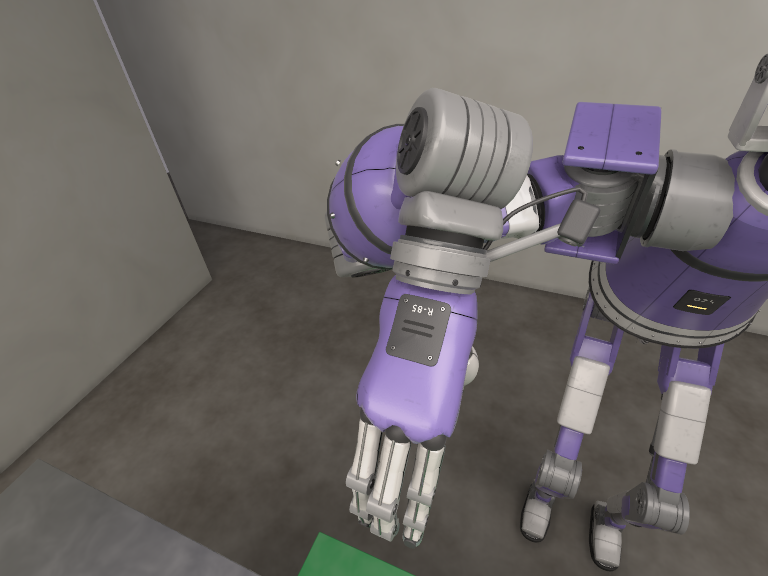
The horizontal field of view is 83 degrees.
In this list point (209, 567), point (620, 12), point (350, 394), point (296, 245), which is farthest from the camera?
point (296, 245)

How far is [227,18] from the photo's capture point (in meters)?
1.875

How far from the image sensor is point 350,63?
1.785 metres

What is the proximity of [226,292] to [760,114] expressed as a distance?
2217 millimetres

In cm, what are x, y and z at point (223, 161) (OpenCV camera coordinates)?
(-90.5, -71.3, 242.5)

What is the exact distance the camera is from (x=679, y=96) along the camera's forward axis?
4.657ft

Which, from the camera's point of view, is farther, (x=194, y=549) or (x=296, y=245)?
(x=296, y=245)

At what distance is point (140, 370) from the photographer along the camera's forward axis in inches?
74.92

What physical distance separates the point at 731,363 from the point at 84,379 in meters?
2.642

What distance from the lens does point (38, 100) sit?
1435mm

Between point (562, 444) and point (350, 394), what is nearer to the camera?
point (562, 444)

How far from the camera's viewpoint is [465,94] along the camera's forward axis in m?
1.682

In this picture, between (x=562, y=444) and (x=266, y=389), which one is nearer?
(x=562, y=444)

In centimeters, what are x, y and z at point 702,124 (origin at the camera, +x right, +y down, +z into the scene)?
(106.8, -54.8, 144.2)

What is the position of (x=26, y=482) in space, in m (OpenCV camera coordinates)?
(-0.577, 0.314, 0.695)

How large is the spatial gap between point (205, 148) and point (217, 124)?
206 mm

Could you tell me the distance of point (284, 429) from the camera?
1.631 m

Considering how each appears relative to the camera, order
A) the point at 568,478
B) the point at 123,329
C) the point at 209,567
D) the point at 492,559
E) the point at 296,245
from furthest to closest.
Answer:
1. the point at 296,245
2. the point at 123,329
3. the point at 492,559
4. the point at 568,478
5. the point at 209,567

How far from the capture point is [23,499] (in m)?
0.673

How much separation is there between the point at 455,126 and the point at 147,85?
8.606 feet

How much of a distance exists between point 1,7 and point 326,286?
1532 mm

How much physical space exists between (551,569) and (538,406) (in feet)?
1.795

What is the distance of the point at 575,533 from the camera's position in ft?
4.254
